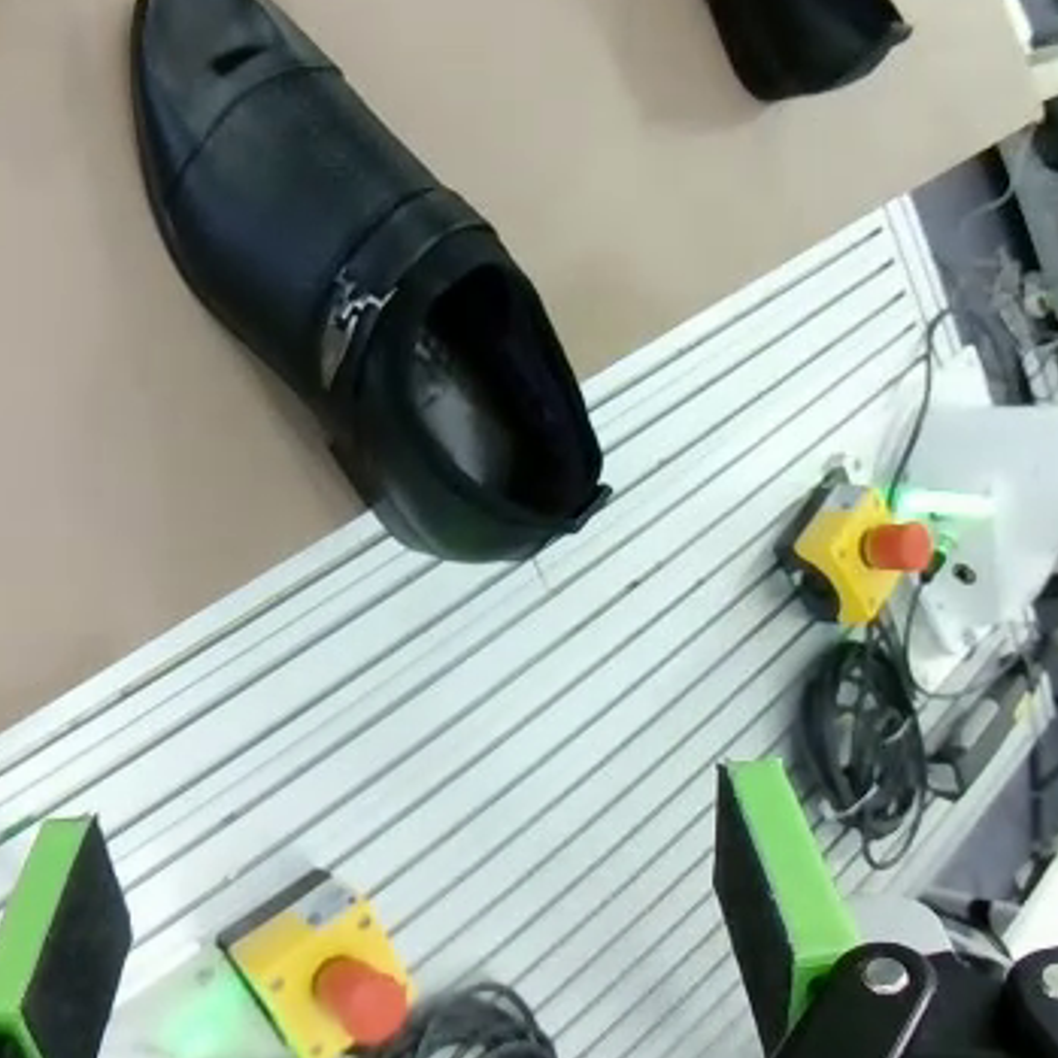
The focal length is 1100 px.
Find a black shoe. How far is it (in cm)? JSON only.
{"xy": [316, 237], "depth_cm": 39.0}
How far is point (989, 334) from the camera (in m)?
2.280
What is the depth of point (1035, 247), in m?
2.402
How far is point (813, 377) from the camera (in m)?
0.824
